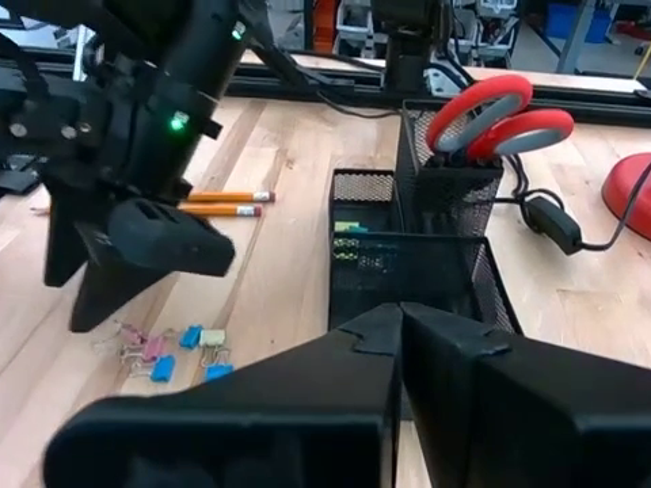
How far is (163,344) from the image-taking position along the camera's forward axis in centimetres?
28.3

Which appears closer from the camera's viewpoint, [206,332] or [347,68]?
[206,332]

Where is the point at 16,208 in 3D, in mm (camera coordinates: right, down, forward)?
(-262, -31, 389)

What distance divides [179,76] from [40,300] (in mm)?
187

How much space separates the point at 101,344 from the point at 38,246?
4.88 inches

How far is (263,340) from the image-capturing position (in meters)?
0.284

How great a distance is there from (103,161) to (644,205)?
1.362 feet

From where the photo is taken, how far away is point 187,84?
0.242 metres

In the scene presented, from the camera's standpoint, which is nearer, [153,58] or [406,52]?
[153,58]

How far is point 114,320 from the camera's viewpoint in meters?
0.297

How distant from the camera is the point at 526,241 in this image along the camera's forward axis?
1.181ft

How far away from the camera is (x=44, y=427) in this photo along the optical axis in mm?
242

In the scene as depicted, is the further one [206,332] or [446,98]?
[446,98]

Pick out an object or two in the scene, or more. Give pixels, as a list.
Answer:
- black mesh organizer (415,251)

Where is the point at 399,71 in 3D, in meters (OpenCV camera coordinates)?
(0.092, -0.213, 0.533)

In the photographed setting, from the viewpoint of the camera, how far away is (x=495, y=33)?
199.0 centimetres

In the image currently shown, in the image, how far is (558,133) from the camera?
0.224 meters

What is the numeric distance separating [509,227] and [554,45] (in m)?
3.577
